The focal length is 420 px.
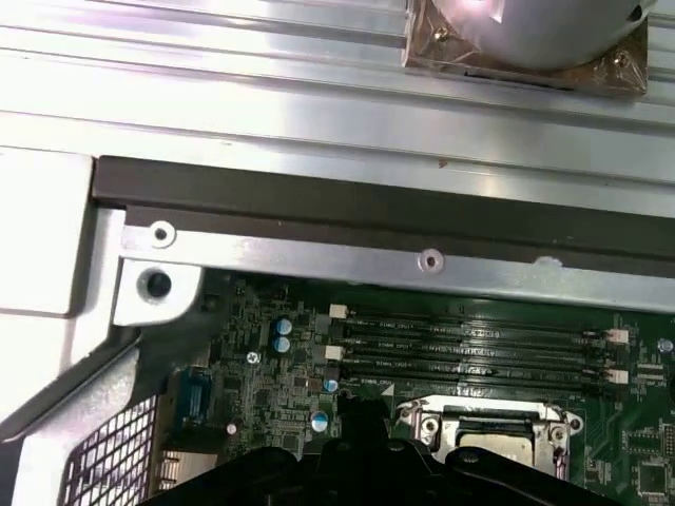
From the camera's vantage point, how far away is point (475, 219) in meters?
0.08

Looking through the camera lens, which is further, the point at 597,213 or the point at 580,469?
the point at 580,469

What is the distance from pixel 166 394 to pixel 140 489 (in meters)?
0.04

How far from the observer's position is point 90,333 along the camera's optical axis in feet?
0.25

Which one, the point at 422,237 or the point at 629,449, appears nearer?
the point at 422,237

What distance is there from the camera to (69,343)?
0.246ft

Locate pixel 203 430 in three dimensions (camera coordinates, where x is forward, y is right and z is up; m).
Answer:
(0.213, -0.069, -0.089)

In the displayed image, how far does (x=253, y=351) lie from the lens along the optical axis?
8.79 inches

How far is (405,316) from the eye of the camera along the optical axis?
0.23 metres

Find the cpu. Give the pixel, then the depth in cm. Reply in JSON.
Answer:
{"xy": [495, 436], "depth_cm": 21.8}

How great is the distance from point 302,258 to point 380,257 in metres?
0.01

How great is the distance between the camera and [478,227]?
80 mm

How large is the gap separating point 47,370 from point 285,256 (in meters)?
0.05

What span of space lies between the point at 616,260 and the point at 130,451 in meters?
0.17

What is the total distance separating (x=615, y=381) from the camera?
0.704 ft

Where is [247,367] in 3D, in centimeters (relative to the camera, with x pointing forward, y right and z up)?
(22.2, -4.8, -5.8)

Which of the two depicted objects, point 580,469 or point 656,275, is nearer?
point 656,275

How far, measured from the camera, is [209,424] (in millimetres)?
217
